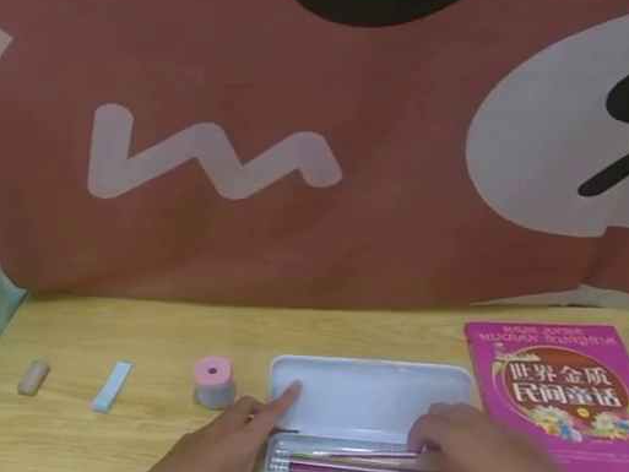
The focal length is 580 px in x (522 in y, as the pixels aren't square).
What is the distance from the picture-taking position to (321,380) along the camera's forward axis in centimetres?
61.9

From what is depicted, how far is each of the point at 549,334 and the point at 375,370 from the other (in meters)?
0.25

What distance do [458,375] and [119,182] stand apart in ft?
1.42

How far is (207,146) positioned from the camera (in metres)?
0.62

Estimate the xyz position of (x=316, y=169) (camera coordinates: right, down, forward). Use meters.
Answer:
(0.000, -0.082, 0.645)

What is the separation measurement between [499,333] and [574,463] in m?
0.18

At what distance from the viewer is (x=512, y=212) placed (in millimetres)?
681

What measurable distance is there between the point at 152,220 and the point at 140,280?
11.8 cm

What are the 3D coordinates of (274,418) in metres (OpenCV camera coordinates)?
(-0.041, 0.199, 0.573)

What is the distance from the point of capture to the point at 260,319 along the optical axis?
0.78 meters

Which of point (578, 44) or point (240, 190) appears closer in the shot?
point (578, 44)

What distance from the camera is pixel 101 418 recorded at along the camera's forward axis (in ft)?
2.13

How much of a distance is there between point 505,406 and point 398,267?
20.7 cm

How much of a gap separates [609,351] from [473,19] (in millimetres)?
448

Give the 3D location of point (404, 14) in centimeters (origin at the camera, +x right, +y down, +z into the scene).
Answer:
(7.9, -22.3, 54.1)

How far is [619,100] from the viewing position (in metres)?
0.58

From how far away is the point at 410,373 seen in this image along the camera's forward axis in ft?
2.03

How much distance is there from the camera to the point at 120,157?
0.62 metres

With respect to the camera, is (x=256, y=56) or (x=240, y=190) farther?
(x=240, y=190)

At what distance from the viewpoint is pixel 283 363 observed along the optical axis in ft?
2.04
